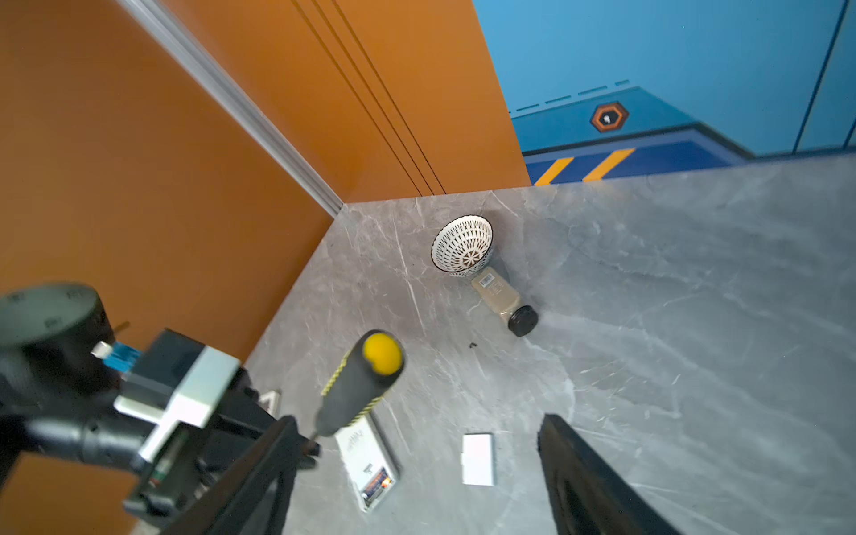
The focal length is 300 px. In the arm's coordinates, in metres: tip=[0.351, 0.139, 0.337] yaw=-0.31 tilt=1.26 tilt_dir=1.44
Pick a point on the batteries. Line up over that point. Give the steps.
Batteries: pixel (376, 485)
Spot straight below the gripper: (574, 513)
Error right in the image ≈ -0.241 m
Error up in the image ≈ 0.039 m
Image right, in the arm's axes = (cos(yaw), sin(yaw)) = (cos(-0.31), sin(-0.31)) = (0.952, -0.305)
Image up, in the arm's axes = (-sin(yaw), cos(yaw)) = (0.305, 0.952)
Move = error right × image right + error up × image up = -0.241 × (0.952, -0.305) + 0.039 × (0.305, 0.952) = (-0.218, 0.111) m
Goal = tip + move = (0.351, 0.139) + (-0.218, 0.111) = (0.133, 0.250) m
Distance to move = √((-0.218)² + 0.111²) = 0.245 m
Already lined up (within 0.02 m)? 0.245 ≥ 0.02, so no
